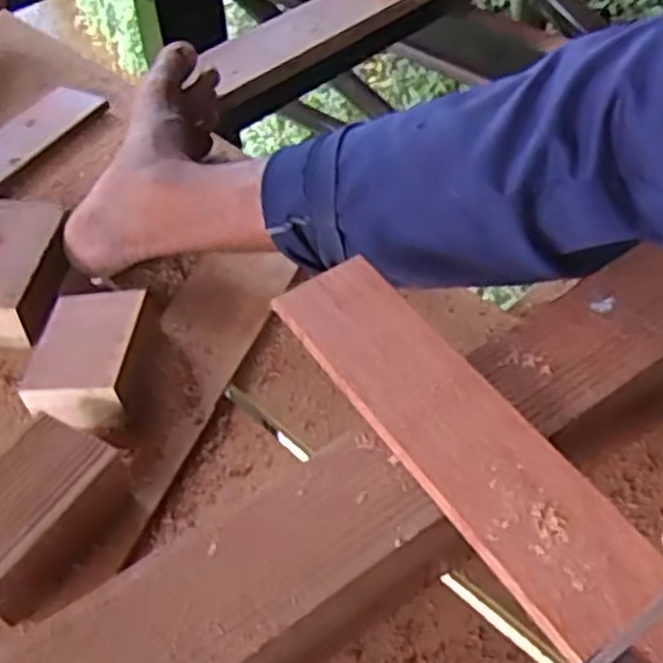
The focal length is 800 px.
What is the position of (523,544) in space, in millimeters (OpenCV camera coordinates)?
(90, 99, 376)

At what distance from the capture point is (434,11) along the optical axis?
3.525ft

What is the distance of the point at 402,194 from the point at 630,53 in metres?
0.15

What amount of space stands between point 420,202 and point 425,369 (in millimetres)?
129

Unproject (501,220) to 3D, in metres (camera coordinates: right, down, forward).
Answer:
(0.106, -0.070, 0.503)

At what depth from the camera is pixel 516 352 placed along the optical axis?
467 mm

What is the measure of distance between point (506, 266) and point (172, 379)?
241 mm

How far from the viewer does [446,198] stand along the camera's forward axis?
510mm

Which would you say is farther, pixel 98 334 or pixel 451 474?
pixel 98 334

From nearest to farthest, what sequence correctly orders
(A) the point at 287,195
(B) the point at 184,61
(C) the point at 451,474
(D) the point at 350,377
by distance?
(C) the point at 451,474 → (D) the point at 350,377 → (A) the point at 287,195 → (B) the point at 184,61

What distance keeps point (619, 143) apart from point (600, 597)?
10.13 inches

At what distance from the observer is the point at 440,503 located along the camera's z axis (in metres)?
0.40

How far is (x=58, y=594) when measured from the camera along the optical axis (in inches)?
17.73

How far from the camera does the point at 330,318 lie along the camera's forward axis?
1.534 ft

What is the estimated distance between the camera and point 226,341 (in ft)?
1.88

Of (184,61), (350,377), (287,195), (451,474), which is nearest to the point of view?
(451,474)

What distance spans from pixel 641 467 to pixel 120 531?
1.076 feet

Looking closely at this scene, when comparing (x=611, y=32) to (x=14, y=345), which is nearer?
(x=611, y=32)

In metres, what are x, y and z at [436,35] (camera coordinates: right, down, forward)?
(0.153, -0.430, 1.164)

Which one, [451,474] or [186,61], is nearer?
[451,474]

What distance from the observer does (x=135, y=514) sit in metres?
0.48

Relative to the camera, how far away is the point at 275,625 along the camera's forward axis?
364 mm

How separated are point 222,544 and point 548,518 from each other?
157 mm
